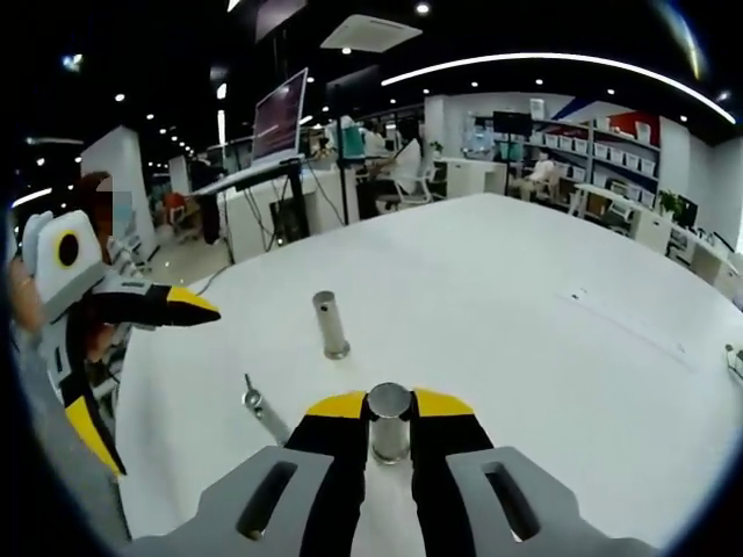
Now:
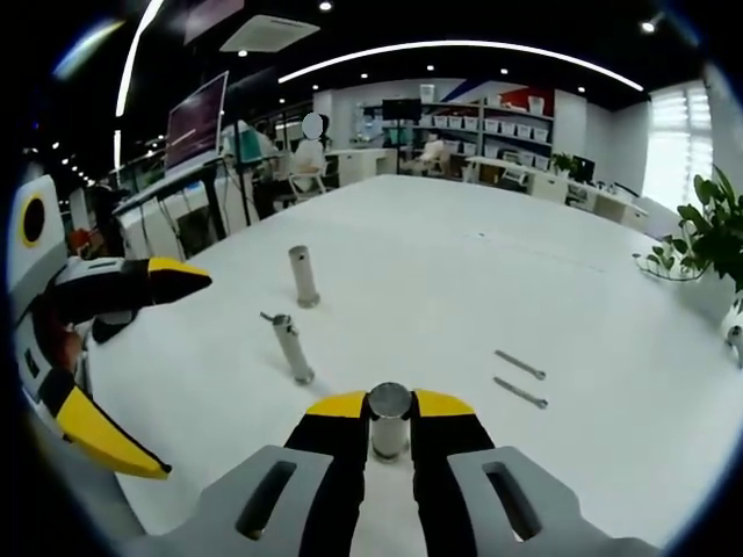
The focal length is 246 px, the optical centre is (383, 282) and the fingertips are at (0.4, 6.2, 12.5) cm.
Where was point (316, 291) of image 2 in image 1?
[345, 343]
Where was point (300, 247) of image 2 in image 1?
[325, 294]
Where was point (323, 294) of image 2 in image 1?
[357, 345]
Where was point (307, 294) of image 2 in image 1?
[334, 345]
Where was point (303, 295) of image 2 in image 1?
[330, 346]
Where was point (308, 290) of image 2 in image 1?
[336, 341]
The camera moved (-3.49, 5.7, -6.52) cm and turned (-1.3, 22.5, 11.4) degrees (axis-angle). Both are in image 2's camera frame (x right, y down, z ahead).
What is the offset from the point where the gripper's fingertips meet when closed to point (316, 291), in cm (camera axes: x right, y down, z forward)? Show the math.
Match in image 1: (345, 343)
Lens distortion: small
Corrected for the turn = (345, 343) rotated by (1.3, -22.5, -11.4) degrees = (250, 363)
Disparity in y = 363 − 291 = 72 px
Pixels from centre = 363 − 282 = 81 px
Depth = (focal length × move down − pixels from centre × move ahead) / disparity = (246 × 5.7 − 81 × (-6.52)) / 72 = (1402.2 − (-528.12)) / 72 = 1930.32 / 72 = 26.8 cm
Right of the camera ≈ -7.5 cm
Down from the camera ≈ 1.0 cm
Offset = (right, down, depth) − fingertips = (-7.5, 1.0, 26.8) − (0.4, 6.2, 12.5) = (-7.9, -5.2, 14.3) cm
If I closed now, would that point be between the fingertips? no
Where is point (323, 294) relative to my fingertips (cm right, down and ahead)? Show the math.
Match in image 1: (357, 345)
Lens distortion: small
Corrected for the turn = (357, 345) rotated by (1.3, -22.5, -11.4) degrees = (265, 361)
Disparity in y = 361 − 294 = 67 px
Pixels from centre = 361 − 282 = 79 px
Depth = (focal length × move down − pixels from centre × move ahead) / disparity = (246 × 5.7 − 79 × (-6.52)) / 67 = (1402.2 − (-515.08)) / 67 = 1917.28 / 67 = 28.6 cm
Right of the camera ≈ -7.2 cm
Down from the camera ≈ 1.3 cm
Offset = (right, down, depth) − fingertips = (-7.2, 1.3, 28.6) − (0.4, 6.2, 12.5) = (-7.6, -4.9, 16.1) cm
If I closed now, would that point be between the fingertips? no
